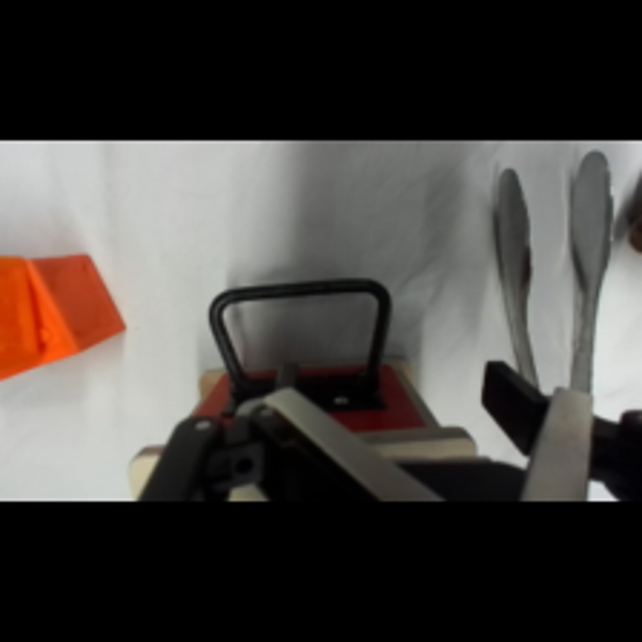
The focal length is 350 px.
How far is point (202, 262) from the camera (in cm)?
23.7
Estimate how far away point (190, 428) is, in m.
0.10
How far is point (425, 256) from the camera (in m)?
0.24
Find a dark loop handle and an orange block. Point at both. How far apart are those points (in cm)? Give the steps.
Dark loop handle: at (242, 385), depth ≈ 19.7 cm
Orange block: at (50, 308), depth ≈ 19.3 cm
Difference across the image ≈ 11.5 cm
Depth difference = 19.7 - 19.3 = 0.4 cm
Total distance = √(difference across the image² + depth difference²) = √(11.5² + 0.4²) = 11.5 cm
